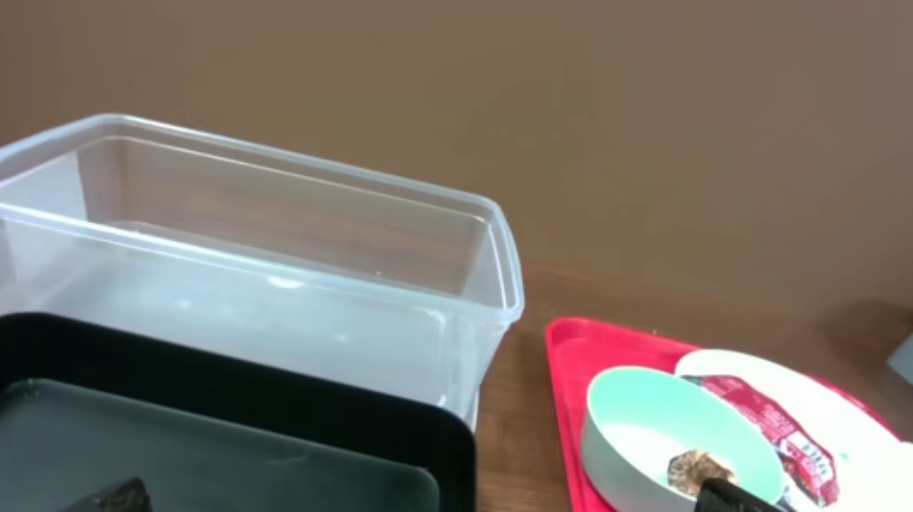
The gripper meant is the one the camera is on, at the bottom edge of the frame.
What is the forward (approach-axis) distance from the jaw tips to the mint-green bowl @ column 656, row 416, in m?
About 0.242 m
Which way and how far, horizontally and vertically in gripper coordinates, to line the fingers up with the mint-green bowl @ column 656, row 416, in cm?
Right 15.9 cm, down 16.3 cm
